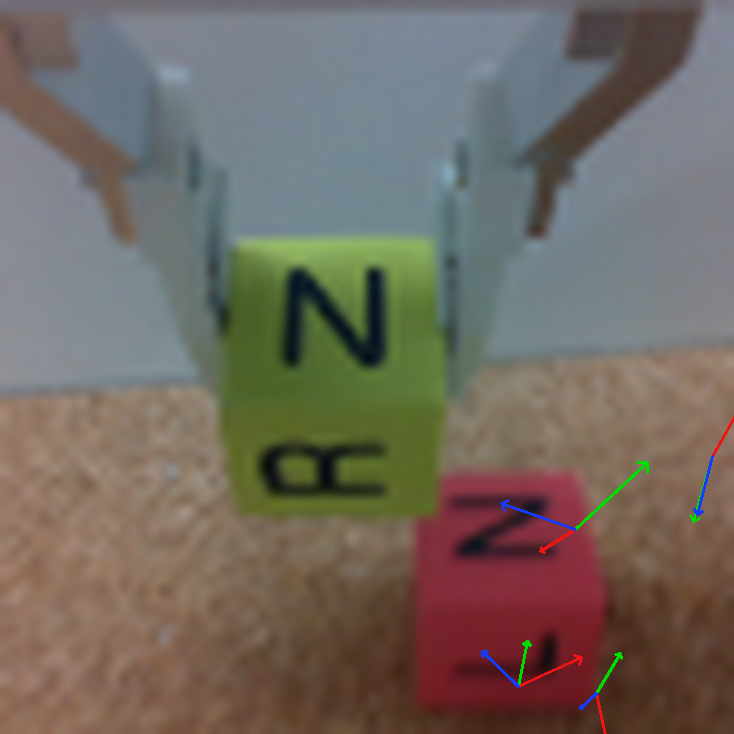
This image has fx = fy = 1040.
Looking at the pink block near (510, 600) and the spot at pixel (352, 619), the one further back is the spot at pixel (352, 619).
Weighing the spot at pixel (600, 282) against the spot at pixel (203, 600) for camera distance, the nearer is the spot at pixel (203, 600).
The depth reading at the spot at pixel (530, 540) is 194 mm.
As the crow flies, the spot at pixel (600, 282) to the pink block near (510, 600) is 121 mm.
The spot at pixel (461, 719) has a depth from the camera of 204 mm.
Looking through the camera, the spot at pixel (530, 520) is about 197 mm away.
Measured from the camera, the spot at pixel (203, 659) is 215 mm away.
